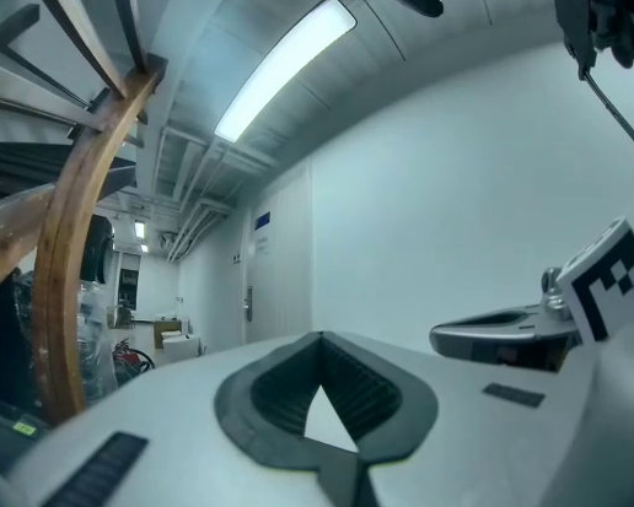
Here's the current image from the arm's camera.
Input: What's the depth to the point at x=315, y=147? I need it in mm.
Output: approximately 1213 millimeters
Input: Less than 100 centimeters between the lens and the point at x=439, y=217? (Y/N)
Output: Y
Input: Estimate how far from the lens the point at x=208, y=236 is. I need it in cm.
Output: approximately 253.8 centimeters
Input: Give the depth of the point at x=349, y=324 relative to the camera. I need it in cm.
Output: approximately 88.5 centimeters
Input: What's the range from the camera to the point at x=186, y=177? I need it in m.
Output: approximately 1.520 meters
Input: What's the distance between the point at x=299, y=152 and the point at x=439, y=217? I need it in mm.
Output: approximately 1133 millimeters
